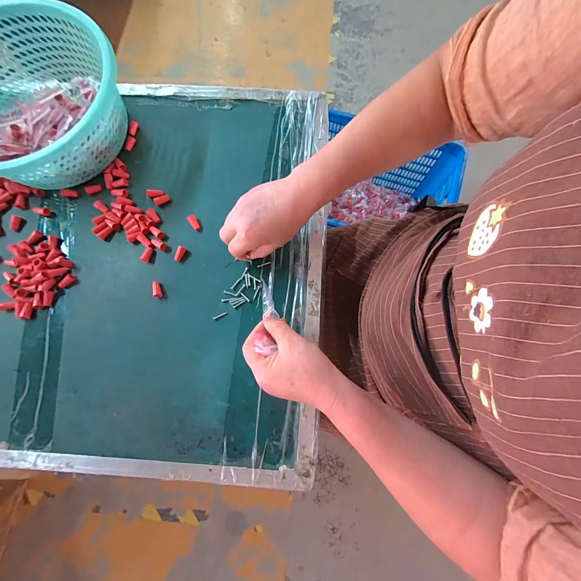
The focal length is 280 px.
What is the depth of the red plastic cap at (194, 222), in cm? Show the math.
Edge pixels: (189, 215), (200, 231)
Physical size ≈ 3.0 cm
Size in pixels = √((200 - 189)² + (231 - 215)²) = 19 px
Distance from the camera = focal length × physical size / size in pixels = 280 × 3.0 / 19 = 44.2 cm
